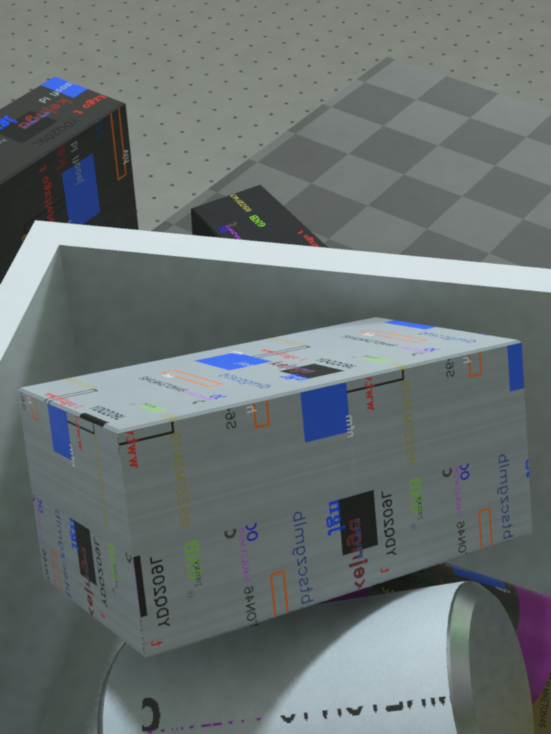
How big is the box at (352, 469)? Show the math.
Real size: about 15.2 cm
Edge pixels: (37, 532), (526, 435)
Size in the image = sqrt((526 - 37)^2 + (532 - 435)^2) = 499 px
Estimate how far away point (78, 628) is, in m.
0.527
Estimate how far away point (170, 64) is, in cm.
232.5
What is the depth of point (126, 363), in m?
0.483
